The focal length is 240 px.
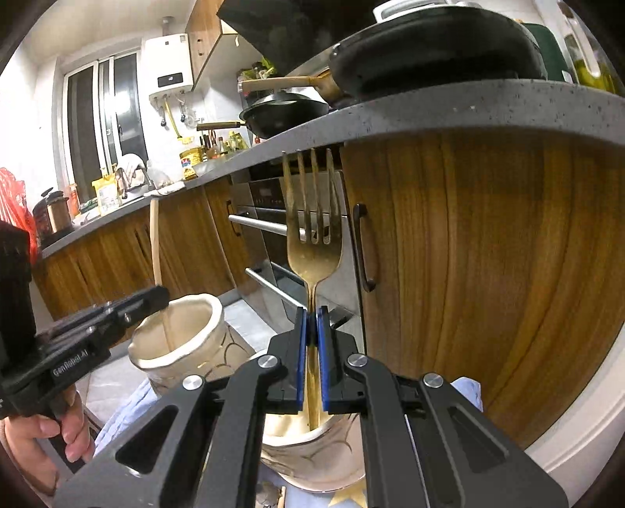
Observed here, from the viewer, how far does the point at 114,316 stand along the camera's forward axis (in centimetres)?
10.7

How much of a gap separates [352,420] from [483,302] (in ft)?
0.750

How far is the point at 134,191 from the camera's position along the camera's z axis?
1.277 meters

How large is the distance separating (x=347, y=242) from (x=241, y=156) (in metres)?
0.363

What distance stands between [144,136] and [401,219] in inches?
74.50

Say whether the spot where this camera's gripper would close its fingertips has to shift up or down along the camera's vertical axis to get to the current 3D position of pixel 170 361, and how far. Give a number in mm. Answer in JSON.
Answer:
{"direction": "down", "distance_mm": 24}

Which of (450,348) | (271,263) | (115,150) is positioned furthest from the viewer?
(115,150)

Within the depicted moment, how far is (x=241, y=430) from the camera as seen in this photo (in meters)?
0.049

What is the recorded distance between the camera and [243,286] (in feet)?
4.149

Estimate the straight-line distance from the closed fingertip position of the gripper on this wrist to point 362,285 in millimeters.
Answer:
301

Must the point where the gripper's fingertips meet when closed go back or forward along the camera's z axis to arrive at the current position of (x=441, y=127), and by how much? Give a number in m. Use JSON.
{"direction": "forward", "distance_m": 0.054}

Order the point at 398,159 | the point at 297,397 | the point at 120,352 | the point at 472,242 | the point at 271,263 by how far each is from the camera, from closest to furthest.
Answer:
the point at 297,397
the point at 472,242
the point at 398,159
the point at 271,263
the point at 120,352

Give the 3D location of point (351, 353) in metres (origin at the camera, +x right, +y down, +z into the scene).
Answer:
(0.016, 0.037, 0.086)

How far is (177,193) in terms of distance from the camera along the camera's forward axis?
1.099 m

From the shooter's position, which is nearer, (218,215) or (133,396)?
(133,396)

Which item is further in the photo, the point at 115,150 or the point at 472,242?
the point at 115,150

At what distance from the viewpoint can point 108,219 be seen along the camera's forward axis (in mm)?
881

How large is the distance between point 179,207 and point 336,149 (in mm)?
1062

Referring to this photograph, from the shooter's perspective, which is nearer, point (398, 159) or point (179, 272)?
point (398, 159)

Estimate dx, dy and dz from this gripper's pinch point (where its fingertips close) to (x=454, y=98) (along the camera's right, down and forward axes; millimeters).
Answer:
(130, -180, 25)

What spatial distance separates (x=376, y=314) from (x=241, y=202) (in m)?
0.569

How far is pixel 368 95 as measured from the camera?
0.239m

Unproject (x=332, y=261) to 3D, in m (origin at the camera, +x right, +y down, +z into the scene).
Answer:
(0.011, 0.002, 0.114)

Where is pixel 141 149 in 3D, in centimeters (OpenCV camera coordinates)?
(-129.0, -82.1, 137.3)

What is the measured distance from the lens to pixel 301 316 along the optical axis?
11.1cm

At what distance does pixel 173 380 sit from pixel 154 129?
1.896 metres

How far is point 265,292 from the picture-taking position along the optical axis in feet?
3.167
